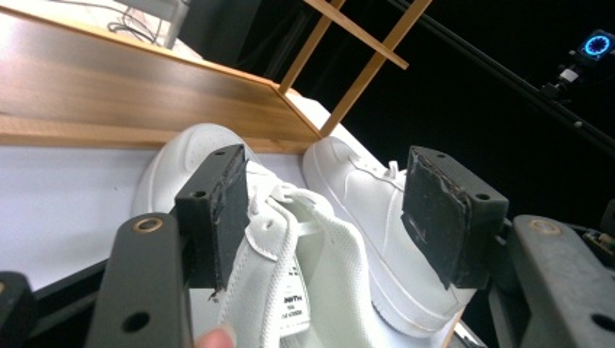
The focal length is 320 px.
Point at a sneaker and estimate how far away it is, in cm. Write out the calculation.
Pixel: (360, 184)
Opposite edges: (329, 138), (442, 328)
Size in the image = sqrt((442 - 329)^2 + (328 - 138)^2) = 221 px
True size ≈ 25.6 cm
Depth = focal length * true size / size in the image = 320 * 25.6 / 221 = 37.1 cm
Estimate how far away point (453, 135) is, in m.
1.254
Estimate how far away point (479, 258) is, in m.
0.085
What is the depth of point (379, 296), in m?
0.308
